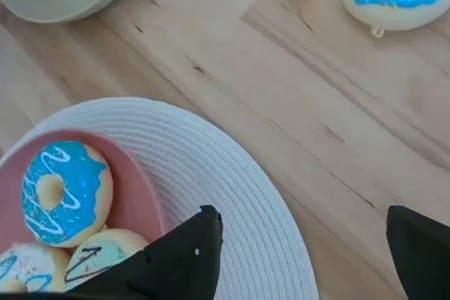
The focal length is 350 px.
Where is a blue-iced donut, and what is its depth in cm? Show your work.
Location: (66, 194)
Endpoints: (67, 140), (67, 246)
Apparent size = 246 - 140 = 106 px
Physical size ~ 8.0 cm
Depth = focal length * physical size / apparent size = 350 * 8.0 / 106 = 26.4 cm
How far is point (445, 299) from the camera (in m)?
0.077
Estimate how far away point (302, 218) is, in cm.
24.3
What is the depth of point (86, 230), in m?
0.253
